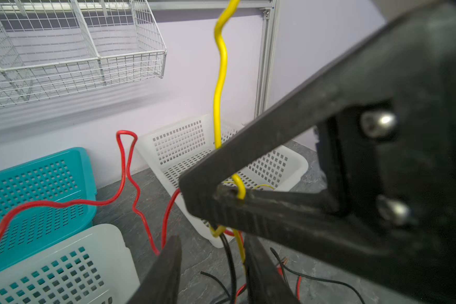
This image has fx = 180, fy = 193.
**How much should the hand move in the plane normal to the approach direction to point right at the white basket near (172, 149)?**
Shift 10.4 cm left and 15.7 cm down.

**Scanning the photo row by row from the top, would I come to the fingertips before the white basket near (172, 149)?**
No.

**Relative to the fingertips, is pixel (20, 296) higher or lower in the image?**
Pixel (20, 296) is lower in the image.

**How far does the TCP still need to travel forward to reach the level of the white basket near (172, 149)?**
Roughly 40.2 cm.

